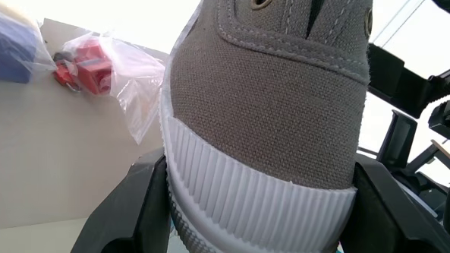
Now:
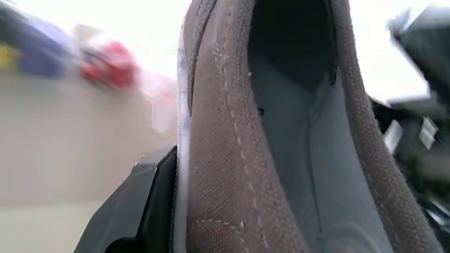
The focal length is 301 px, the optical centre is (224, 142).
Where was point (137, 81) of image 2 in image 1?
[115, 87]
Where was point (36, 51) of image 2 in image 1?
[3, 56]
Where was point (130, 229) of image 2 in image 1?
on the gripper
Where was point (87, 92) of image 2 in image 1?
[61, 98]
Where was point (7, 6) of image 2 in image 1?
out of view
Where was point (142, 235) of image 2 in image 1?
on the gripper
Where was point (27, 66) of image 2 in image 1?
out of view
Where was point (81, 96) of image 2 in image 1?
[54, 104]
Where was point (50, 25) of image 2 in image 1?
[18, 28]
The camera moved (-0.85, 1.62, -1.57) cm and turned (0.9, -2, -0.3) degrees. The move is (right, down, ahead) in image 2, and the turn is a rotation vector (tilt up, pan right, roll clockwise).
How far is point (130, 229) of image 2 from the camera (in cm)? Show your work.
Same point in image 1: it moves with the camera, so can't triangulate
Depth ≈ 6.1 cm
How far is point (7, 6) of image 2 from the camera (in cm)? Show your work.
Same point in image 1: out of view, so can't triangulate
Depth ≈ 31.0 cm
